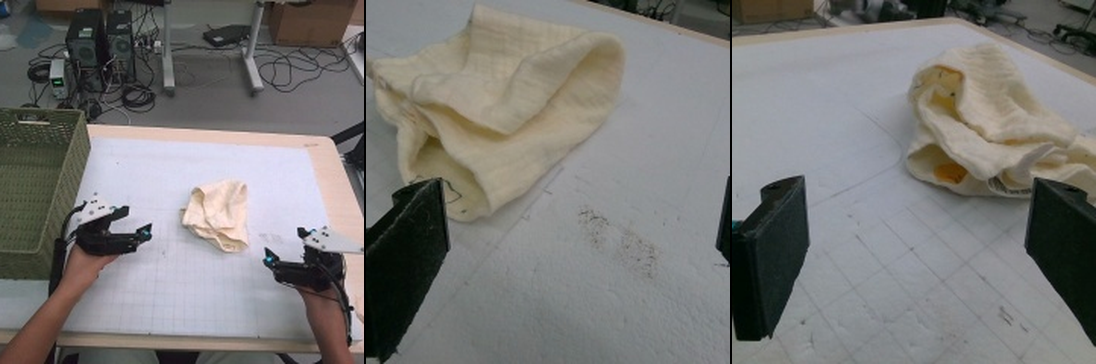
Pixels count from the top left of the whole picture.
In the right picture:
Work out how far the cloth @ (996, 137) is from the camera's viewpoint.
About 23.3 cm.

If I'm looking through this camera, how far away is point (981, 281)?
About 17.7 cm.

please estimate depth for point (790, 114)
About 25.2 cm.

